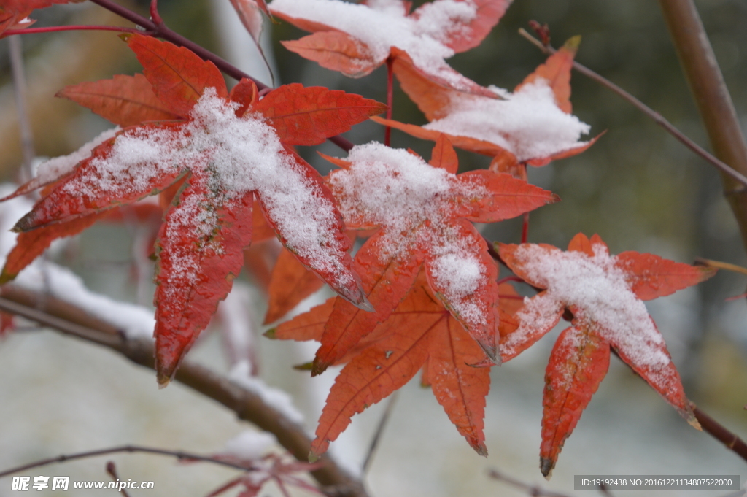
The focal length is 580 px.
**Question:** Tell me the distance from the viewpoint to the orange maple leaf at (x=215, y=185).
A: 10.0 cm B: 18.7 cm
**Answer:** A: 10.0 cm

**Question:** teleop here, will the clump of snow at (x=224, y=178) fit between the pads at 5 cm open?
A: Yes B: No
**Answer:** A: Yes

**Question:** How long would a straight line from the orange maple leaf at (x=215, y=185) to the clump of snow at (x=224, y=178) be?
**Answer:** 0.2 cm.

